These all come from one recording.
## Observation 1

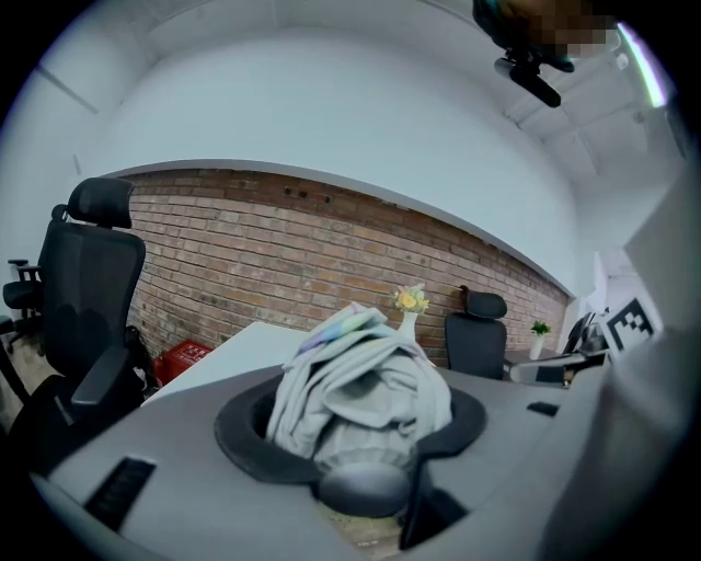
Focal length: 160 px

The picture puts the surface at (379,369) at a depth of 72mm.
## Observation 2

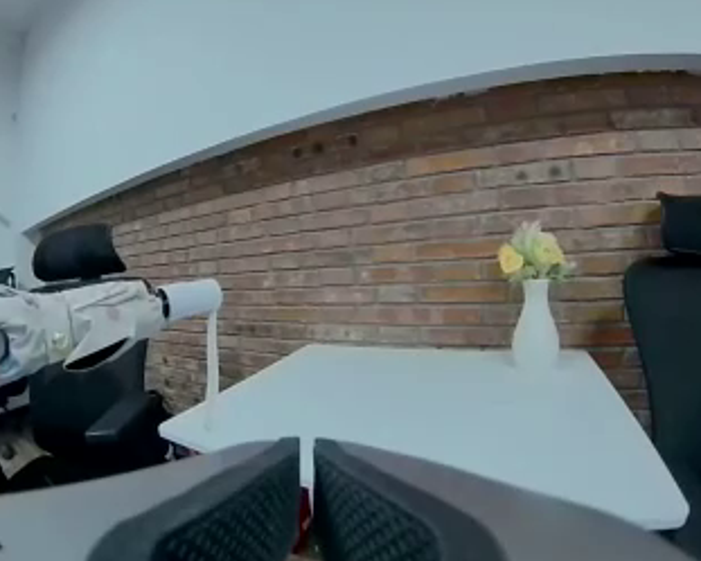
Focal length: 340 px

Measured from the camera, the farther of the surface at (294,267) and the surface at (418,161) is the surface at (294,267).
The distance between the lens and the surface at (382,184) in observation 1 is 631mm.
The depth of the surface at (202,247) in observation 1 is 662mm.
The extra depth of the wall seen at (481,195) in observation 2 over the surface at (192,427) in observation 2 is 311mm.
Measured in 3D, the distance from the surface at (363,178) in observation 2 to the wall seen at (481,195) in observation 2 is 337mm.
